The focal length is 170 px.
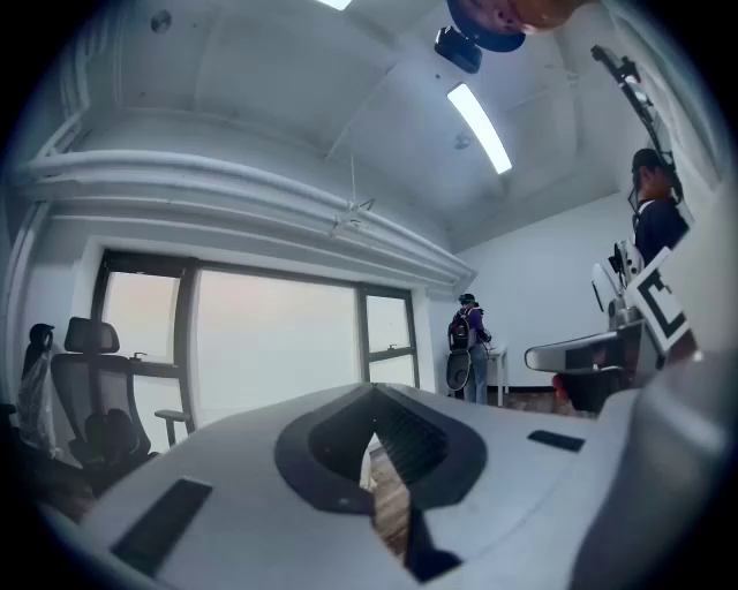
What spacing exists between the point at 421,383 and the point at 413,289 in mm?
1433

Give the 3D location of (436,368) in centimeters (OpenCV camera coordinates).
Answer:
(92.9, 104.4, 231.0)

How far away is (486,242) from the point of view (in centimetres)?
278.5

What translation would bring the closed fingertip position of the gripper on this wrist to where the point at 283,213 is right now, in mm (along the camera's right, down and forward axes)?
(-634, -636, 970)

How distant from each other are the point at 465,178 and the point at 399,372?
10.271 ft

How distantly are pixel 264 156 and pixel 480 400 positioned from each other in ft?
11.342

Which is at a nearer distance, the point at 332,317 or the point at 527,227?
the point at 332,317

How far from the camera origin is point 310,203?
1.098 m

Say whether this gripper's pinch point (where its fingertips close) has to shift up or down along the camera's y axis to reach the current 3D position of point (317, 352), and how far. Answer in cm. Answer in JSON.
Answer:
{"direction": "down", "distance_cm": 51.4}

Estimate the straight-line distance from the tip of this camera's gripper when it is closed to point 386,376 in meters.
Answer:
2.263

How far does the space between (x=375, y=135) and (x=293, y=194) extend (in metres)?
1.527

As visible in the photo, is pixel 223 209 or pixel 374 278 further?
pixel 374 278

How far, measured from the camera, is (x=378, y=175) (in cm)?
221.2

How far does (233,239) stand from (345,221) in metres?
0.871

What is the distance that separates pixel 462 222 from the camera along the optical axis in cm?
316.3

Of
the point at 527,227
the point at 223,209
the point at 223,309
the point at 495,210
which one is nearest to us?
the point at 223,209

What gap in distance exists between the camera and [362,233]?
4.804ft

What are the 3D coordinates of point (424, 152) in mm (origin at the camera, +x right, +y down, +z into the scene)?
(694, -1884, 1841)

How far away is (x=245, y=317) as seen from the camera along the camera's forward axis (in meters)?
1.301

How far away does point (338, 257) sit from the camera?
5.479ft

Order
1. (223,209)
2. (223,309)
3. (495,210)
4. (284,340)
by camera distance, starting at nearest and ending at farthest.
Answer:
(223,209) < (223,309) < (284,340) < (495,210)

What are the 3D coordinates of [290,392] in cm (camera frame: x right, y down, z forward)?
(-75.1, 88.7, 138.6)

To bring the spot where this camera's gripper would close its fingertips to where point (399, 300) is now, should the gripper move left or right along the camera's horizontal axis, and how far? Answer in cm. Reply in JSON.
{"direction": "right", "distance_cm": 41.2}

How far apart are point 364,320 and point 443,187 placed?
2462 millimetres

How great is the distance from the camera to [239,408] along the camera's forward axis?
107.5 cm

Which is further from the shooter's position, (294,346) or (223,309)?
(294,346)

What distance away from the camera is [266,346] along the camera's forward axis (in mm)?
1367
